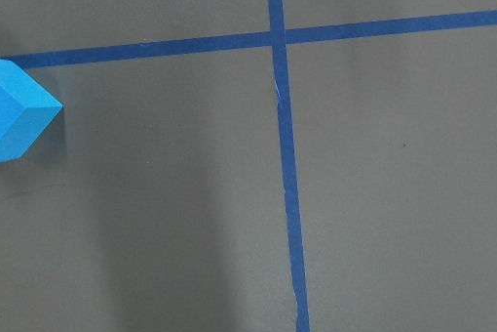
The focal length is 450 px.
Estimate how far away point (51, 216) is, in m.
0.331
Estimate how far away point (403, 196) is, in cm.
33.0
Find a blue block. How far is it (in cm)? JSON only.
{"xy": [0, 110], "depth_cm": 27.1}
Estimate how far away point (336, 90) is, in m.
0.323
